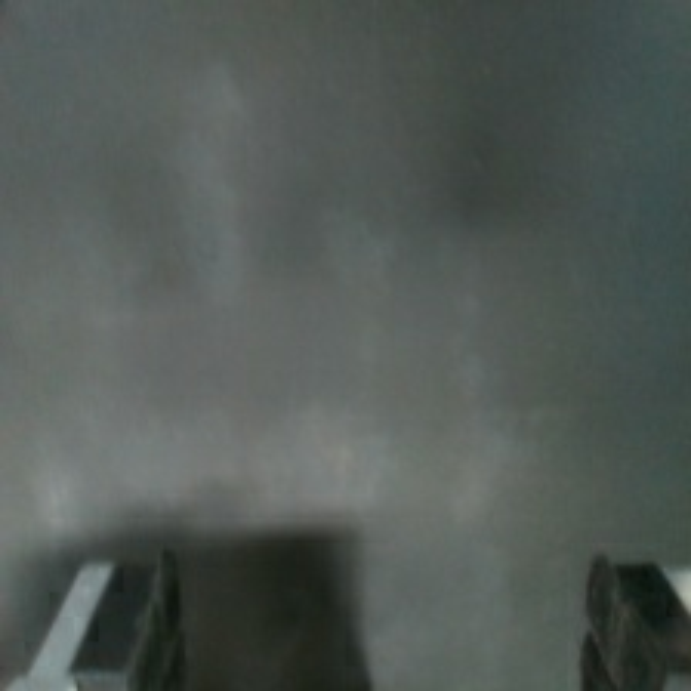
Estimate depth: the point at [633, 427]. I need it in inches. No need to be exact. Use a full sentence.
From where the picture was taken, the point at [633, 427] is about 5 in away.
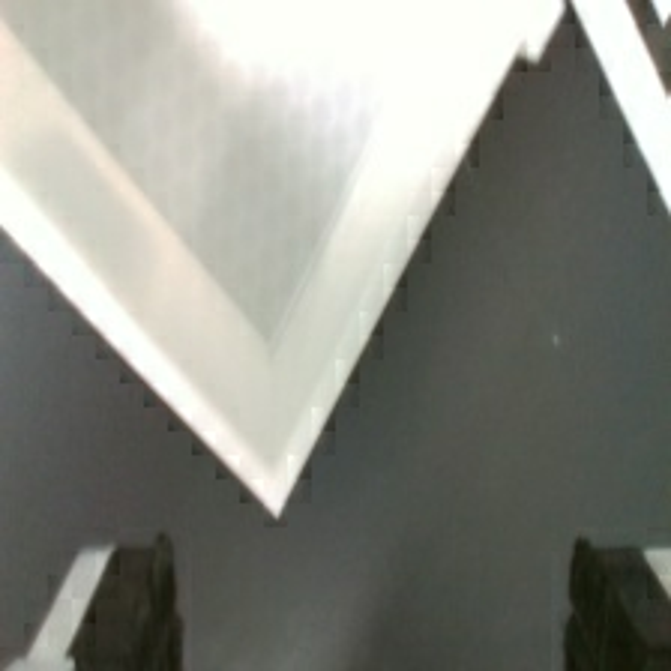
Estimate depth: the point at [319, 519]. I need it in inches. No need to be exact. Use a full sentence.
From where the picture was taken, the point at [319, 519] is about 6 in away.
